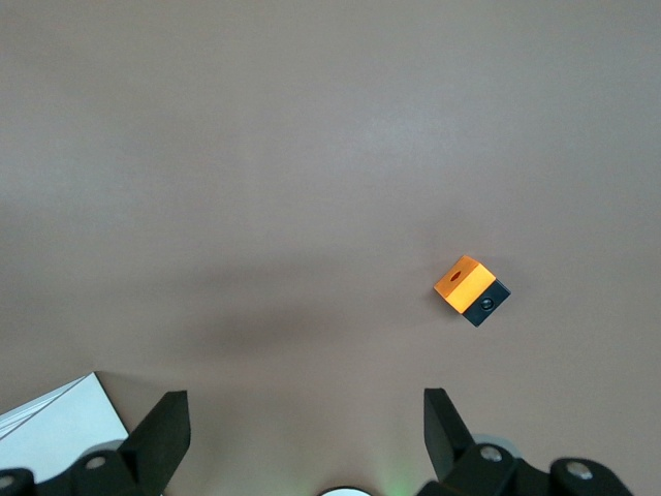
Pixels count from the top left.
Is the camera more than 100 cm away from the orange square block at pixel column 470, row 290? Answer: No
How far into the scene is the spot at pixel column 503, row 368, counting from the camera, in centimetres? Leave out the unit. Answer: 65.7
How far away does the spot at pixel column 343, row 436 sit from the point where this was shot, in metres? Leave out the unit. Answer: 0.680
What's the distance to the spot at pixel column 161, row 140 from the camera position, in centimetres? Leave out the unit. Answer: 61.0
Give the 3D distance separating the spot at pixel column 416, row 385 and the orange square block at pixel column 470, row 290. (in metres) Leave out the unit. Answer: 0.205
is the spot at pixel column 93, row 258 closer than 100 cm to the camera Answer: Yes
